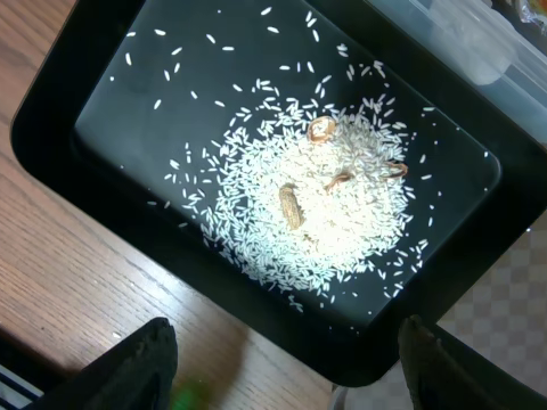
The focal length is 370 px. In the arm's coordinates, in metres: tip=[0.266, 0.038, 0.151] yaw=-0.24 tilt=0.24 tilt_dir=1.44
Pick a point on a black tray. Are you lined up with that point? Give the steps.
Black tray: pixel (97, 142)
Going straight down, the gripper lands at: (288, 207)
Gap right in the picture ≈ -0.130 m
Gap up in the picture ≈ 0.039 m
Picture right, in the arm's axes = (cos(yaw), sin(yaw)) = (cos(-0.24), sin(-0.24)) = (0.971, -0.238)
Picture up, in the arm's axes = (-sin(yaw), cos(yaw)) = (0.238, 0.971)
Move = gap right × picture right + gap up × picture up = -0.130 × (0.971, -0.238) + 0.039 × (0.238, 0.971) = (-0.117, 0.069) m
Goal = tip + move = (0.266, 0.038) + (-0.117, 0.069) = (0.149, 0.107) m
Length of the move = √((-0.117)² + 0.069²) = 0.136 m
Lined up (within 0.02 m)? 0.136 ≥ 0.02, so no
